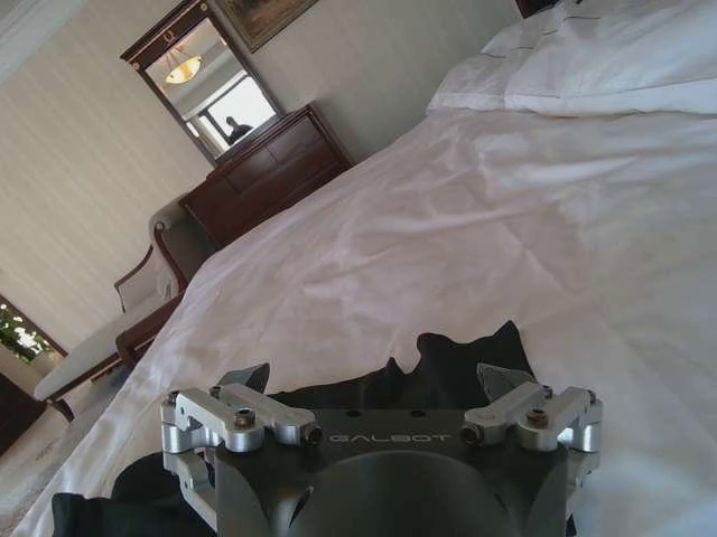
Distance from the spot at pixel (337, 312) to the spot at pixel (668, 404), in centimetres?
About 44cm.
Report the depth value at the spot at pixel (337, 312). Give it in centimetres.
Maybe 64cm.
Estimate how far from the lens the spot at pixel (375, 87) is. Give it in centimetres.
Looks like 327cm.
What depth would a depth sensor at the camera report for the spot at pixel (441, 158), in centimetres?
87cm, roughly.
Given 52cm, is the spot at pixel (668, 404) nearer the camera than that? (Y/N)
Y
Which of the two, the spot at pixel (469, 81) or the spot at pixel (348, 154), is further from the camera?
The spot at pixel (348, 154) is further away.
